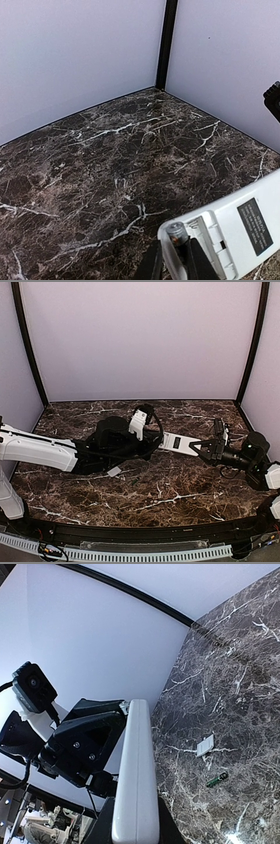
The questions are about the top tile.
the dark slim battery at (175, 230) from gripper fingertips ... 1 cm
